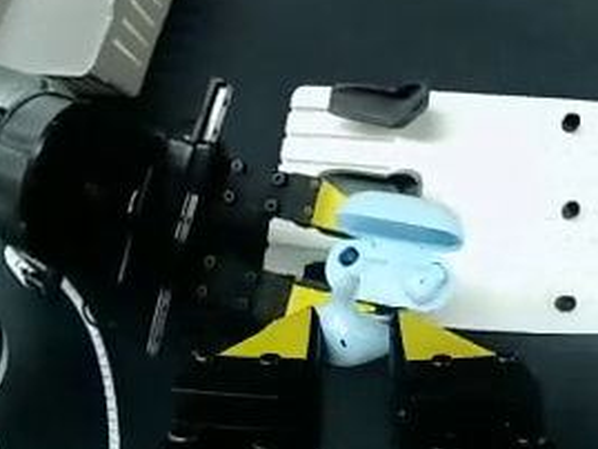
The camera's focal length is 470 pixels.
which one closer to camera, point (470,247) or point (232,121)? point (470,247)
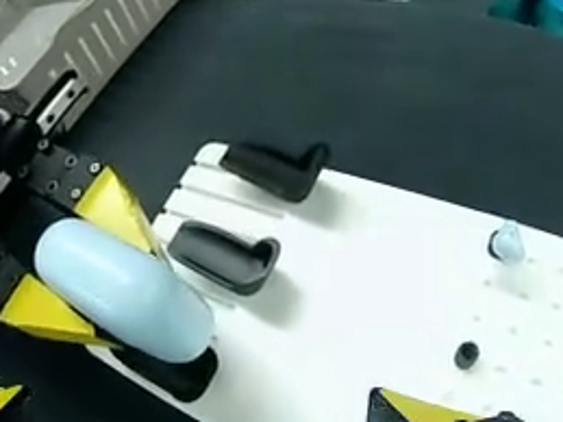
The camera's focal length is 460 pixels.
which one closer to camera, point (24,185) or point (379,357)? point (24,185)
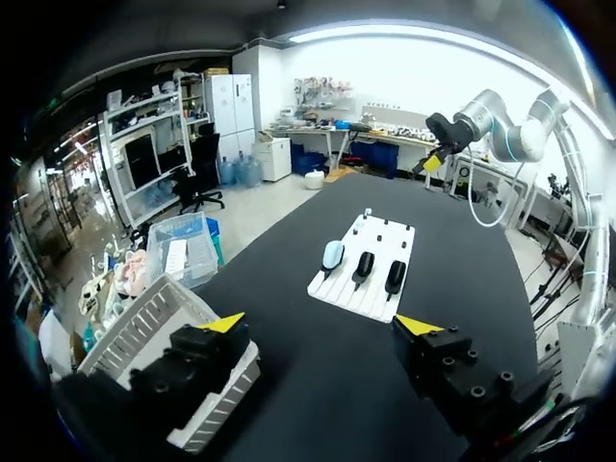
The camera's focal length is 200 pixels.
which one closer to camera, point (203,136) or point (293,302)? point (293,302)
